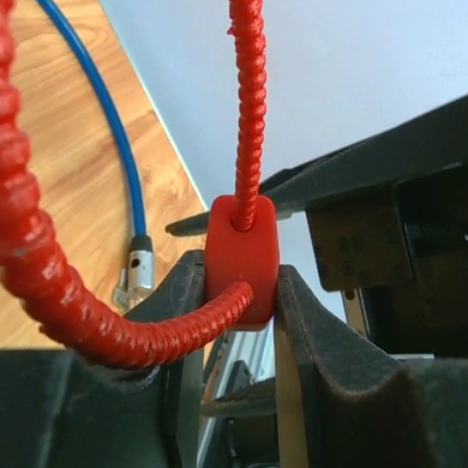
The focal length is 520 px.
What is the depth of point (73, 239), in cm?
44.2
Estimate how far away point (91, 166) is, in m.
0.500
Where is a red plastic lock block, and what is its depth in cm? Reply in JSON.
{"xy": [240, 253], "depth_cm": 13.0}
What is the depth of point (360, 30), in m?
0.662
